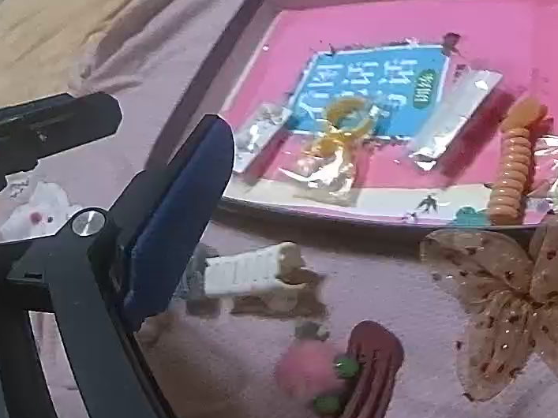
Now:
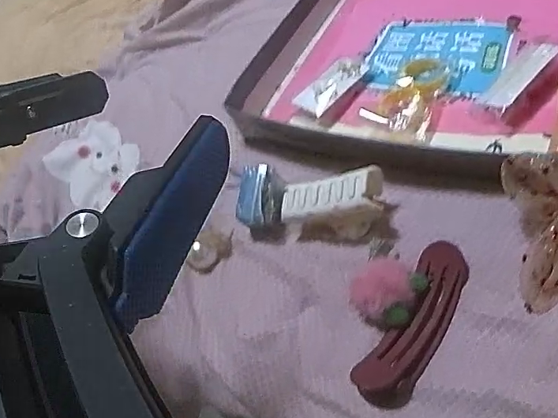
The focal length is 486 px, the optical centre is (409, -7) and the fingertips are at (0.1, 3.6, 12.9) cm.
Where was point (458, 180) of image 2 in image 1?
[386, 247]
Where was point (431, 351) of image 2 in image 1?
out of view
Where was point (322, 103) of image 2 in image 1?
[244, 158]
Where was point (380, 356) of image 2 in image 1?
out of view
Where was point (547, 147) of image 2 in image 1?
[487, 200]
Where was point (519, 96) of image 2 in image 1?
[454, 140]
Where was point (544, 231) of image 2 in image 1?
[480, 315]
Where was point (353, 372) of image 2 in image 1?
out of view
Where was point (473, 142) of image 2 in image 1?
[402, 201]
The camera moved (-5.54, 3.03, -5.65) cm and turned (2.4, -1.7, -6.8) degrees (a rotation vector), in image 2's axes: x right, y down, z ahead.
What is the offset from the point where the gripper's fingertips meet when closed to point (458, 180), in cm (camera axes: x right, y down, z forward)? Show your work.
Match in image 1: (386, 247)
Lens distortion: too large to triangulate
Depth ≈ 30.5 cm
Right of the camera ≈ 3.2 cm
Down from the camera ≈ 12.4 cm
Offset = (right, down, depth) - fingertips = (3.2, 12.4, 30.5) - (0.1, 3.6, 12.9) = (3.1, 8.8, 17.6) cm
Between the fingers? no
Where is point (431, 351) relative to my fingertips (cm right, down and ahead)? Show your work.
Match in image 1: out of view, so can't triangulate
Depth ≈ 21.5 cm
Right of the camera ≈ 1.2 cm
Down from the camera ≈ 19.8 cm
Offset = (right, down, depth) - fingertips = (1.2, 19.8, 21.5) - (0.1, 3.6, 12.9) = (1.1, 16.2, 8.6) cm
Between the fingers? no
